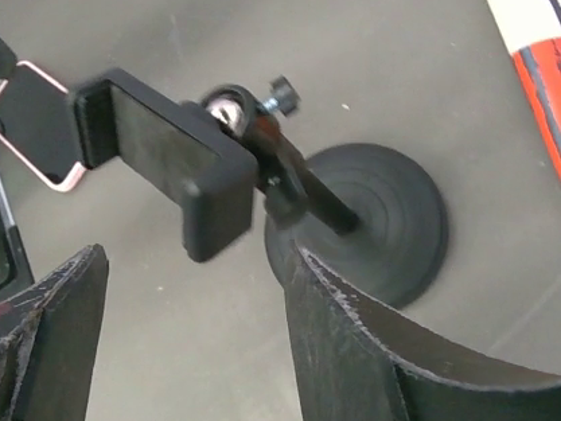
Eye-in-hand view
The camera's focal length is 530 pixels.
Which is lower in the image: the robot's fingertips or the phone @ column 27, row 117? The robot's fingertips are lower in the image.
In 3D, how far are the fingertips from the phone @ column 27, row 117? The fingertips are 393 millimeters from the phone @ column 27, row 117.
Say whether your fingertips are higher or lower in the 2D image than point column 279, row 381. In the 2D image, the fingertips appear higher than point column 279, row 381.
